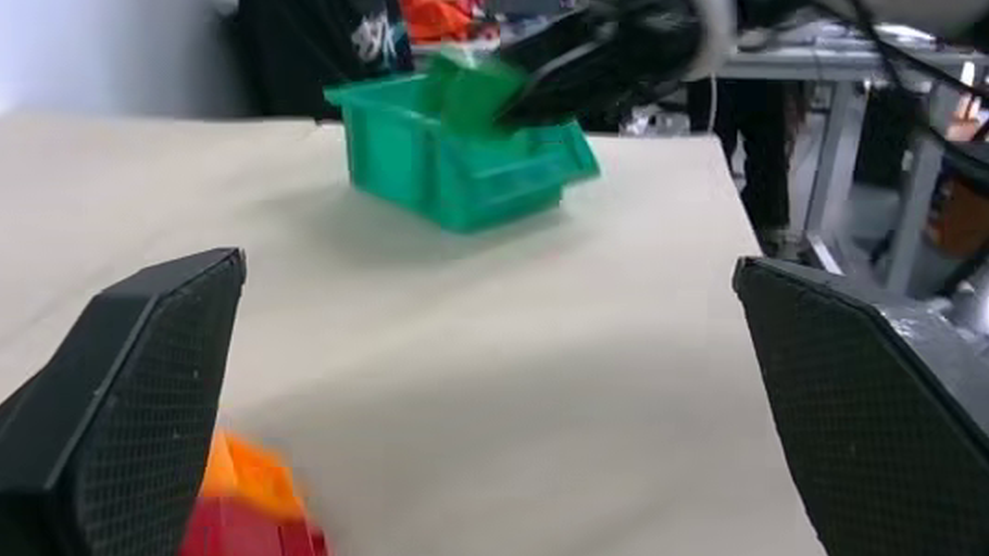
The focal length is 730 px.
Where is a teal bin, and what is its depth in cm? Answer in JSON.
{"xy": [471, 184], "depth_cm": 47.4}
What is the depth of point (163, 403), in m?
0.073
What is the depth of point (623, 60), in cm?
32.5
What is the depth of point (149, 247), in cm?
46.8
